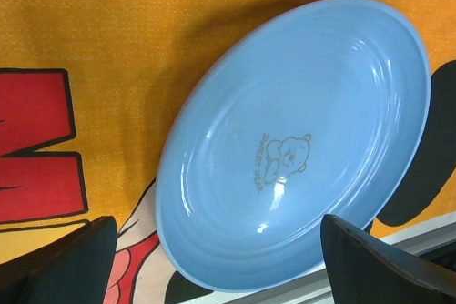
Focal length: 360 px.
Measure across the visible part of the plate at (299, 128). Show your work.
True size ≈ 19.0 cm
Edge pixels: (173, 262), (410, 25)
Size in pixels = sqrt((410 - 173)^2 + (262 - 25)^2) = 335 px
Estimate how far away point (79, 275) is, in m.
0.111
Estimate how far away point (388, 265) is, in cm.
9.0
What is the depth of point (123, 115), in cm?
17.4
